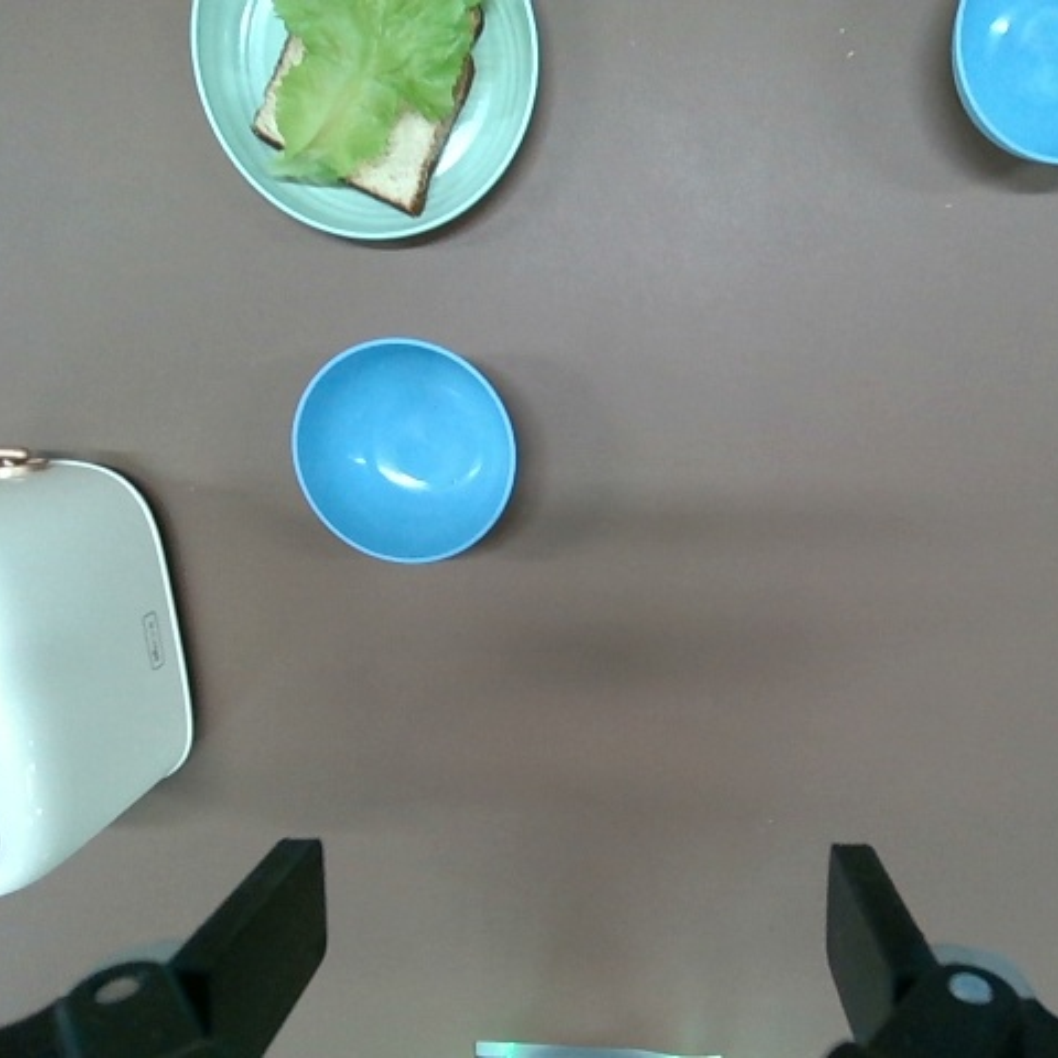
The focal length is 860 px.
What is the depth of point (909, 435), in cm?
54.8
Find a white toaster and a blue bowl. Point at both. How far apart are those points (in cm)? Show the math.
White toaster: at (58, 704), depth ≈ 46.4 cm
Blue bowl: at (400, 439), depth ≈ 55.6 cm
Difference across the image ≈ 22.5 cm
Depth difference = 55.6 - 46.4 = 9.2 cm
Total distance = √(difference across the image² + depth difference²) = √(22.5² + 9.2²) = 24.3 cm
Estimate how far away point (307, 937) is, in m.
0.143
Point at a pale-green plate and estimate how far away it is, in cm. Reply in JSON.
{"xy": [239, 34], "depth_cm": 49.8}
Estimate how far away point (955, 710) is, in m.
0.591
